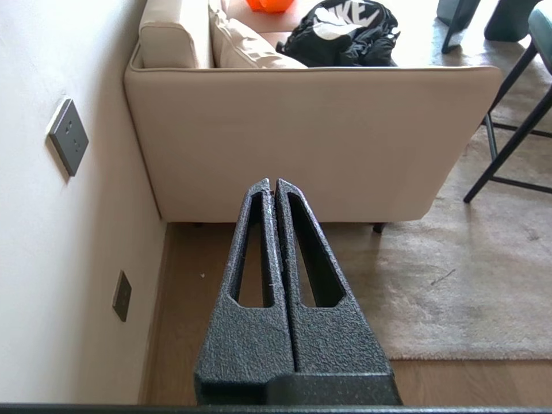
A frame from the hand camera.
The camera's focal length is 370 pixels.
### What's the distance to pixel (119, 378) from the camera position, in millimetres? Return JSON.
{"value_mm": 765}

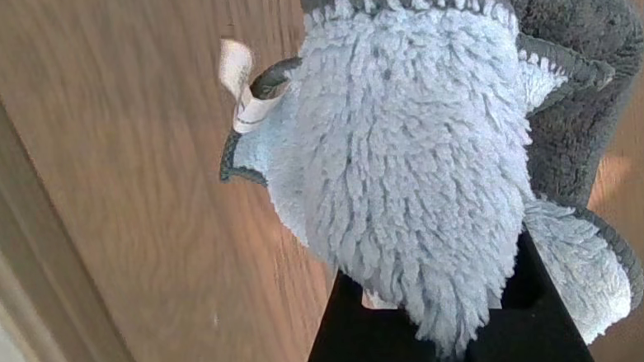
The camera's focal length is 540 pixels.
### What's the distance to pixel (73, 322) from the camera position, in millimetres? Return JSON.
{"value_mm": 428}

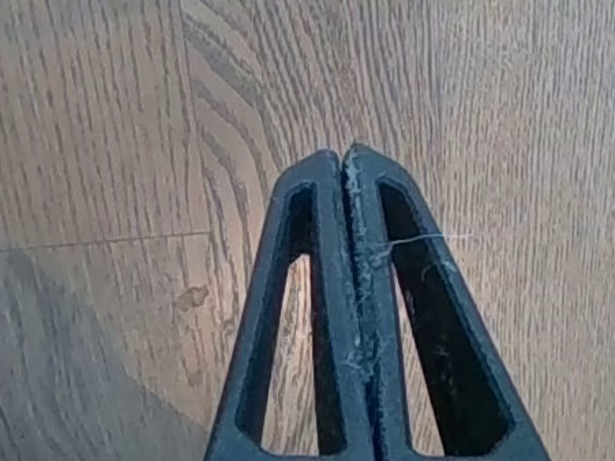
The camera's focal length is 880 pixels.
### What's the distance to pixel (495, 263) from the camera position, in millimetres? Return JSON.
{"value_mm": 482}

